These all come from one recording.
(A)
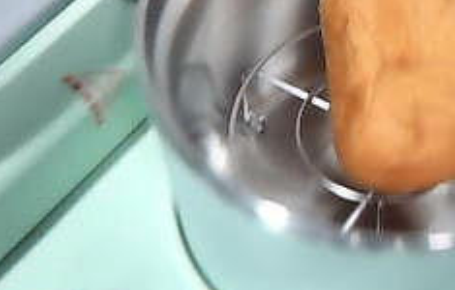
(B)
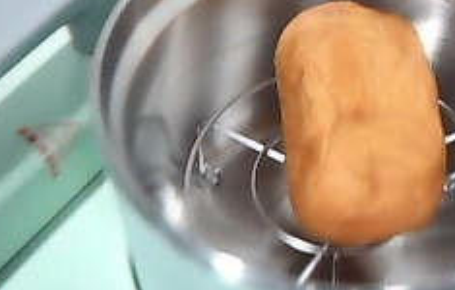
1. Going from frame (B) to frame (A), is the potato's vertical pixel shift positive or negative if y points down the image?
negative
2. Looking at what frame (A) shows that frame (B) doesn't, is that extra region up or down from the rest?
down
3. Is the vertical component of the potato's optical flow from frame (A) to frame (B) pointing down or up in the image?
down
